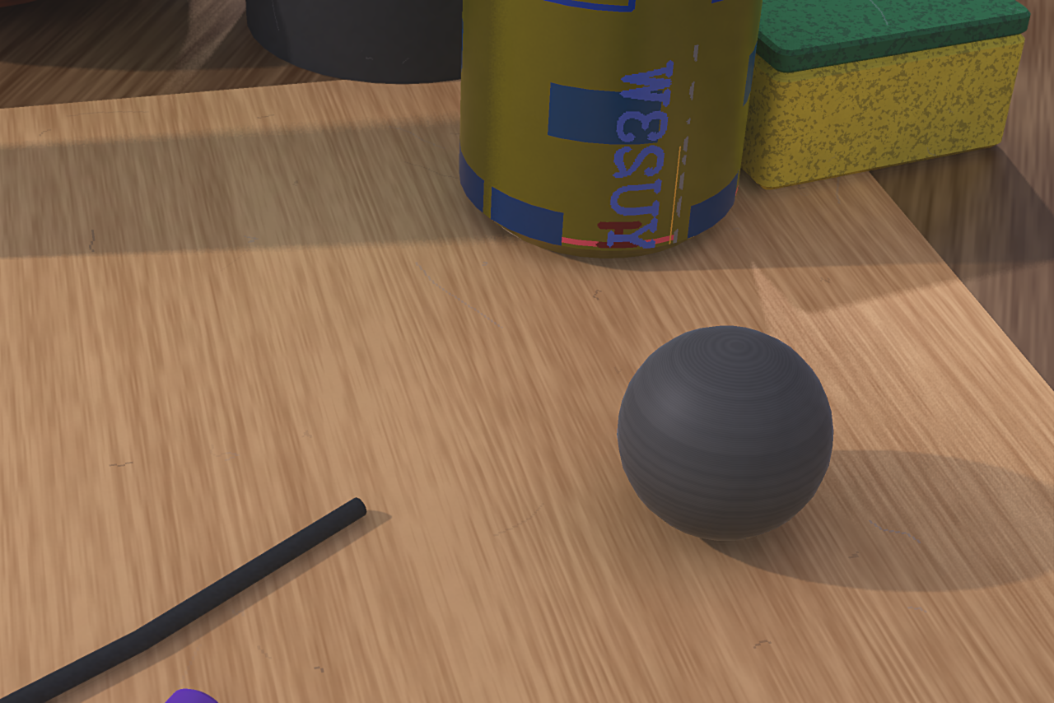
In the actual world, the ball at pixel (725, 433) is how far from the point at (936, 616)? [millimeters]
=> 53 mm
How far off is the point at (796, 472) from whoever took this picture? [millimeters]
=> 307 mm
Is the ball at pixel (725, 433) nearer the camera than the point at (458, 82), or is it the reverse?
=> the ball at pixel (725, 433)
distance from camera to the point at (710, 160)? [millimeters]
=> 395 mm
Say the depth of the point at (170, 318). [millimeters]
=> 379 mm
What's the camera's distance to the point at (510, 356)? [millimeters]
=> 373 mm
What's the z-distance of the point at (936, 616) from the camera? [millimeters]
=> 314 mm
